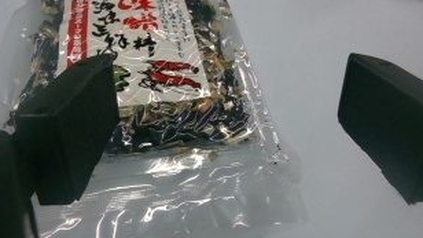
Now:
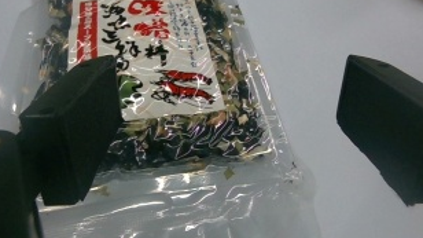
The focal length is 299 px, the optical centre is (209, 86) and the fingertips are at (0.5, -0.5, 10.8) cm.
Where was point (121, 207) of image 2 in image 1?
[106, 187]
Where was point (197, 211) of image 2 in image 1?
[180, 191]
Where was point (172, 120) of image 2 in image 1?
[158, 106]
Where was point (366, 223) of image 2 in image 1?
[352, 204]
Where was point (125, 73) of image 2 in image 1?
[114, 63]
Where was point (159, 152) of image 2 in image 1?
[146, 136]
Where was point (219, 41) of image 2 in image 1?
[206, 33]
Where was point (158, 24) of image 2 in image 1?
[147, 18]
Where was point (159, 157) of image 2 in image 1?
[146, 142]
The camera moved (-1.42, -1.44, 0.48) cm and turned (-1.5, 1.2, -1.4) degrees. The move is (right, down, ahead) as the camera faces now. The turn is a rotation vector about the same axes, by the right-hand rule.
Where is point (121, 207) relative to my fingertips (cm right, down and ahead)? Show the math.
Match in image 1: (106, 187)
Lens distortion: small
With the camera's turn undone = (106, 187) rotated by (1.5, -1.2, 1.4) degrees = (97, 176)
Disparity in y = 176 - 207 = -31 px
Pixels from centre = 176 - 86 = 90 px
Depth = (focal length * move down - pixels from centre * move ahead) / disparity = (299 * (-1.44) - 90 * 0.48) / (-31) = (-430.56 - 43.2) / (-31) = -473.76 / (-31) = 15.3 cm
Right of the camera = (x - centre x) * depth / focal length = (121 - 209) * 15.3 / 299 = -4.5 cm
Down from the camera = (y - centre y) * depth / focal length = (207 - 86) * 15.3 / 299 = 6.2 cm
Offset = (right, down, depth) - fingertips = (-4.5, 6.2, 15.3) - (0.5, -0.5, 10.8) = (-5.0, 6.7, 4.5) cm
Between the fingers? no
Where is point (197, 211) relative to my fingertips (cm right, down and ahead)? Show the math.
Match in image 1: (180, 191)
Lens distortion: small
With the camera's turn undone = (180, 191) rotated by (1.5, -1.2, 1.4) degrees = (171, 182)
Disparity in y = 182 - 211 = -29 px
Pixels from centre = 182 - 86 = 96 px
Depth = (focal length * move down - pixels from centre * move ahead) / disparity = (299 * (-1.44) - 96 * 0.48) / (-29) = (-430.56 - 46.08) / (-29) = -476.64 / (-29) = 16.4 cm
Right of the camera = (x - centre x) * depth / focal length = (197 - 209) * 16.4 / 299 = -0.7 cm
Down from the camera = (y - centre y) * depth / focal length = (211 - 86) * 16.4 / 299 = 6.9 cm
Offset = (right, down, depth) - fingertips = (-0.7, 6.9, 16.4) - (0.5, -0.5, 10.8) = (-1.2, 7.4, 5.6) cm
Between the fingers? no
